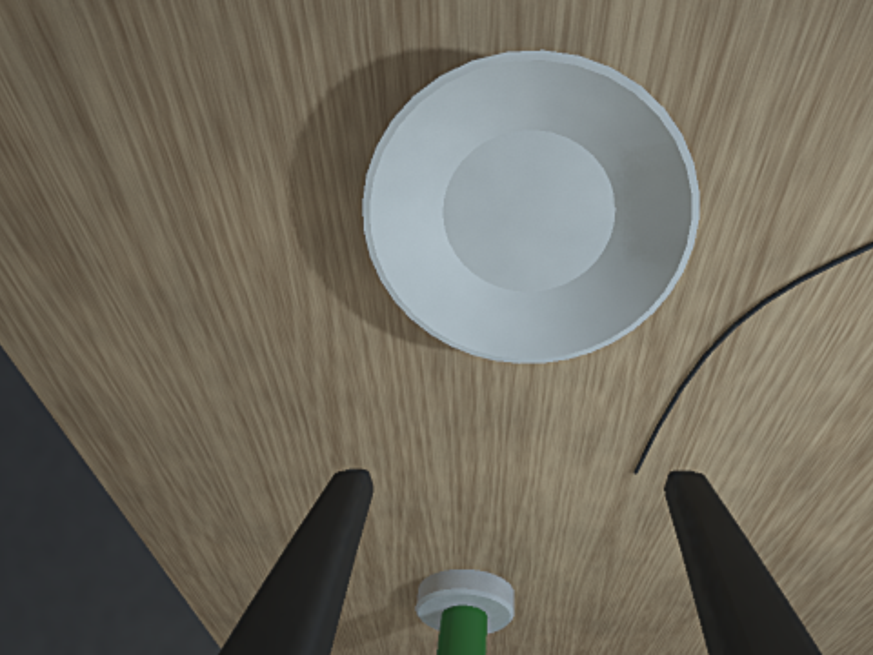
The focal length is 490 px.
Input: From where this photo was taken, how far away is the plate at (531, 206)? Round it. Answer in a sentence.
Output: Its depth is about 9 in.
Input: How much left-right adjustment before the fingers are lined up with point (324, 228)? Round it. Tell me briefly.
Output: Estimate: 4 in left.
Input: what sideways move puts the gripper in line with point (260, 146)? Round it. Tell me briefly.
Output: Roughly 4 in left.
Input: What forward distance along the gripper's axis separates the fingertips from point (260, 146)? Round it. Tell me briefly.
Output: Close to 6 in.
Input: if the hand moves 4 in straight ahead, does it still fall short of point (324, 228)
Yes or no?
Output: yes
